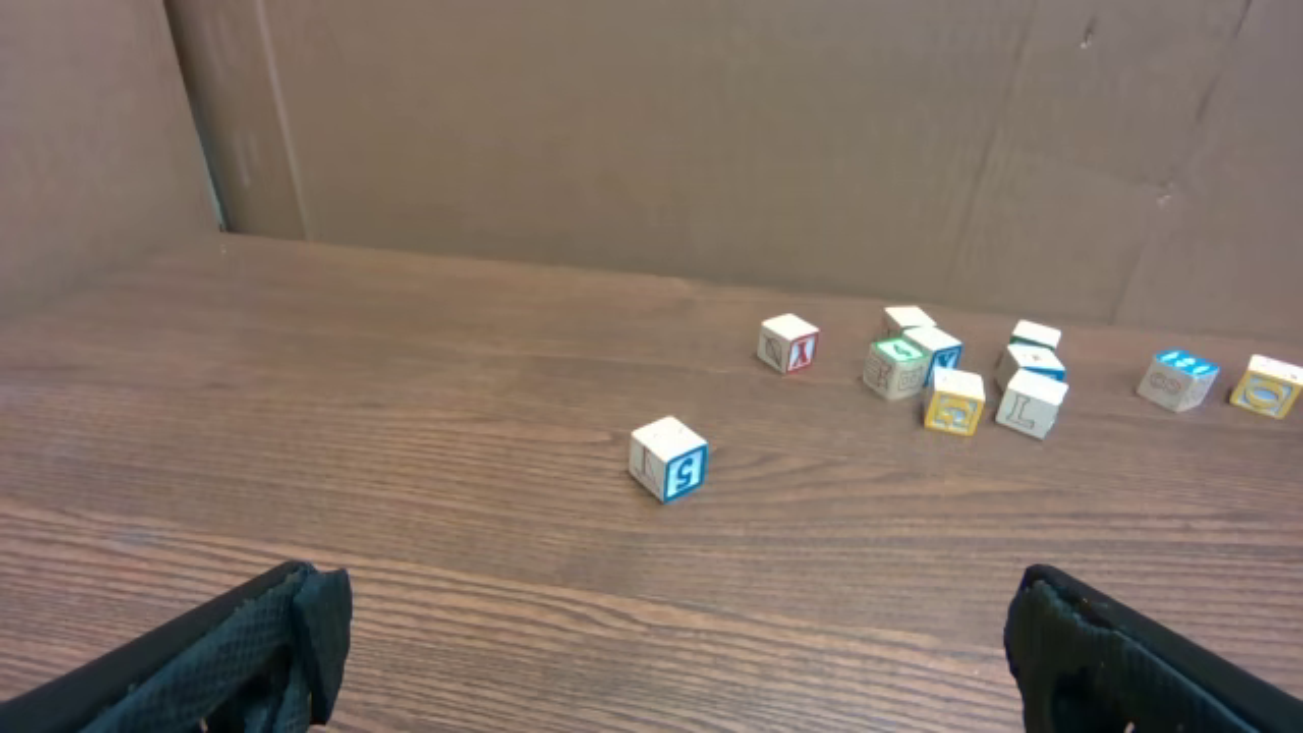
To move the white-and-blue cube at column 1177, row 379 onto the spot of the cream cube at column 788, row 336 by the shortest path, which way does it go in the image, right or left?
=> Left.
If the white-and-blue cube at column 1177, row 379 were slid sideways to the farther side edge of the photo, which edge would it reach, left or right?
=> Left.
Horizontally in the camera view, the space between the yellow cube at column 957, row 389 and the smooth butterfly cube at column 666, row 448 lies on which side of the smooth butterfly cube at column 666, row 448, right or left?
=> Right.
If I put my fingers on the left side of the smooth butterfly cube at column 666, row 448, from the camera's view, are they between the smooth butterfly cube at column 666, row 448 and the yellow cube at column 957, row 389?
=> No.
